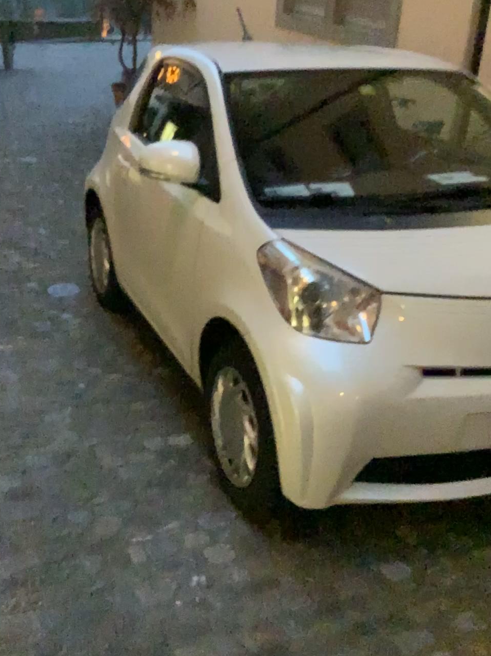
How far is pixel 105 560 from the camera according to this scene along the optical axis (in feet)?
8.41

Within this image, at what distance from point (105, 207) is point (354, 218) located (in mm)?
1722

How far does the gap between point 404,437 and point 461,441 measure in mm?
208

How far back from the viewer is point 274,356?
2484mm

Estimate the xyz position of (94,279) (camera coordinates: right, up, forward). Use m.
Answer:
(-0.83, 0.26, 4.48)

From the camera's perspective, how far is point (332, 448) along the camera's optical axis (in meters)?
2.46

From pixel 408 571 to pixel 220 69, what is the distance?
85.6 inches

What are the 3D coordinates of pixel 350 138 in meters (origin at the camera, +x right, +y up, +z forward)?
(0.56, 1.01, 4.35)

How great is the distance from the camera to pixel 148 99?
13.0ft

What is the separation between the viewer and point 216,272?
2835 mm

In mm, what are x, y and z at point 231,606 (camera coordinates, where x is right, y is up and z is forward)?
(-40, -808, 2428)

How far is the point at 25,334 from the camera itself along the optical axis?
410 centimetres

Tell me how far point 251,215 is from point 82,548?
3.97 ft

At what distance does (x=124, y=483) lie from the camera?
9.71 ft

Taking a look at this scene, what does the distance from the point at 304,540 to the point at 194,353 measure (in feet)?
2.83

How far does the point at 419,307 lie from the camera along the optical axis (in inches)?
98.9

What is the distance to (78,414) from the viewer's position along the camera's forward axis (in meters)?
3.40
